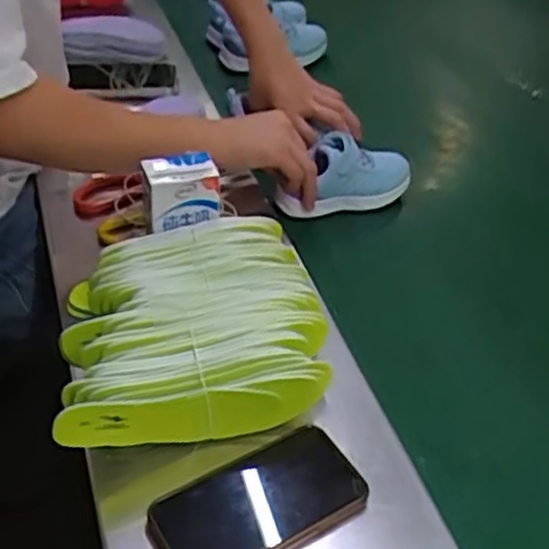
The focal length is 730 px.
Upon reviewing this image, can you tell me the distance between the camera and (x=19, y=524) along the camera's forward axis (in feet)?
4.073

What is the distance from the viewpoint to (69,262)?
0.948 meters

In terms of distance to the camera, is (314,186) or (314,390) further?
(314,186)

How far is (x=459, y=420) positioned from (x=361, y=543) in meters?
0.161

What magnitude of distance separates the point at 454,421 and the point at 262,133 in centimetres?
38.3

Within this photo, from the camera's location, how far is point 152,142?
2.431 ft

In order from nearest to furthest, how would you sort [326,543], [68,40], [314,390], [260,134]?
[326,543], [314,390], [260,134], [68,40]

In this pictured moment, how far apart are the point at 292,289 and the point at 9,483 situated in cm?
87.6

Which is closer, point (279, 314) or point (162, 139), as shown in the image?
point (279, 314)

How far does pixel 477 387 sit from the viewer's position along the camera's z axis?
0.661m

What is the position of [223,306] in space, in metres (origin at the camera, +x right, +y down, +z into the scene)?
(-0.041, 0.026, 0.585)

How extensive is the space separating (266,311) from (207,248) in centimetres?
10.1

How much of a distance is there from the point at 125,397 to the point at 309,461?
15.3 centimetres

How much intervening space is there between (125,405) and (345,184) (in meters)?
0.432

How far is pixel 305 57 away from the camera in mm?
1195

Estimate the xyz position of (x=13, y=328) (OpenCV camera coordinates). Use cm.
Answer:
(-30.0, 6.2, 82.8)

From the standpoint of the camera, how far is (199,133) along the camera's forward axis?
0.776m

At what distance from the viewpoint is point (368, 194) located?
860 millimetres

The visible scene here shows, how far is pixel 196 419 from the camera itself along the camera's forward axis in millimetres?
540

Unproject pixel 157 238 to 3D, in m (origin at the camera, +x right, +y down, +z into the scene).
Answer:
(-0.107, -0.032, 0.663)

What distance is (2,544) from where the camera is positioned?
48.63 inches

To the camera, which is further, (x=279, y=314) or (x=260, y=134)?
(x=260, y=134)

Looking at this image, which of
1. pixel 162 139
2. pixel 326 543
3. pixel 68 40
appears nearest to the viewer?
pixel 326 543
